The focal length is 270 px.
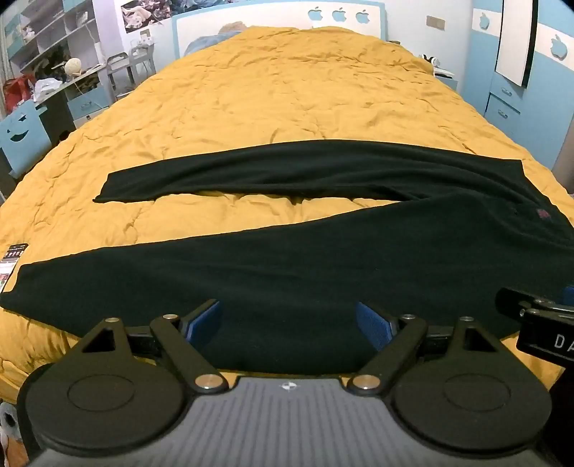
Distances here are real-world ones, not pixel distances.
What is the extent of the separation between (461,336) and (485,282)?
0.757 ft

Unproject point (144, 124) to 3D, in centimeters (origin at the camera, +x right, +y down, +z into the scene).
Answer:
(-42.8, -35.1, 66.6)

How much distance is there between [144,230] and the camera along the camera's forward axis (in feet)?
1.219

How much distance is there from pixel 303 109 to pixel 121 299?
23.38 inches

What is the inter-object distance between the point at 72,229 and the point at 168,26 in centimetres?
179.7

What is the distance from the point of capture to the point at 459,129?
0.518m

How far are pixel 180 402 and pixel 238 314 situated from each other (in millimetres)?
199

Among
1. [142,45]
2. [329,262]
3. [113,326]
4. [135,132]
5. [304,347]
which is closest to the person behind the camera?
[113,326]

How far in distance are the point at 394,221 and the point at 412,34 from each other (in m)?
1.950

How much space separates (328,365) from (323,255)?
0.393 feet

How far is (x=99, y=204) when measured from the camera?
0.438 meters

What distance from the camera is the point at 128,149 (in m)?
0.563

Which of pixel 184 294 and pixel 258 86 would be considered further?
pixel 258 86

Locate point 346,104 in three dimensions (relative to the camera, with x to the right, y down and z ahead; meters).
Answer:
(0.151, -0.357, 0.625)

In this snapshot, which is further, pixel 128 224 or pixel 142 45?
pixel 142 45

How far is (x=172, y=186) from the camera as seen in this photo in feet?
1.412

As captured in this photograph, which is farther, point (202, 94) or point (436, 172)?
point (202, 94)

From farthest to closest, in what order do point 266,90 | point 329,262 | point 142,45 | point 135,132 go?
point 142,45, point 266,90, point 135,132, point 329,262

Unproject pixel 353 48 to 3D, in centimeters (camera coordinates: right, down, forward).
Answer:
(32.3, -94.6, 104.1)

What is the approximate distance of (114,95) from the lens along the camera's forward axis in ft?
4.377

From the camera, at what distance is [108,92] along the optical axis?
129.6 cm

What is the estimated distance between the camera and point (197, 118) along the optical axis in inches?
25.82

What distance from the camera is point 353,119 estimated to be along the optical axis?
0.547 metres
